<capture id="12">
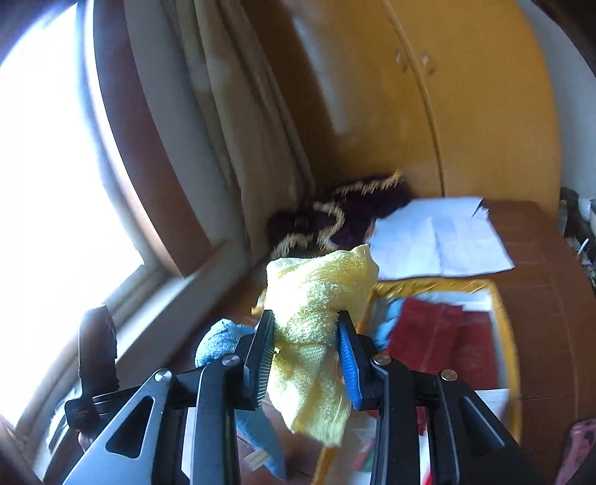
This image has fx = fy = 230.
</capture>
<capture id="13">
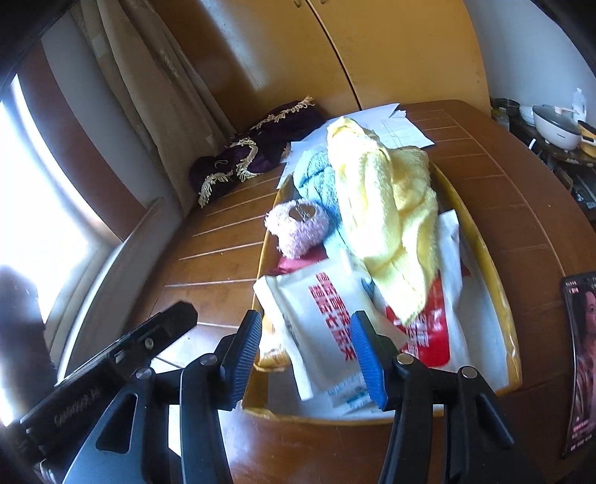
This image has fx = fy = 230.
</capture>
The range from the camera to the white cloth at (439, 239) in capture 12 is sixteen inches.
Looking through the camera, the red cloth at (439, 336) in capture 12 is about eight inches away.
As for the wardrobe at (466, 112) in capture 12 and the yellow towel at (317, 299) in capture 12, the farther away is the wardrobe.
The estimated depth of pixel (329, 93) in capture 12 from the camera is twenty-one inches.
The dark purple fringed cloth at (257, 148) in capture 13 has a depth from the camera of nineteen inches.
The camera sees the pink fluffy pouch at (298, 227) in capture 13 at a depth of seven inches.
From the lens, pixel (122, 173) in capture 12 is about thirteen inches away.
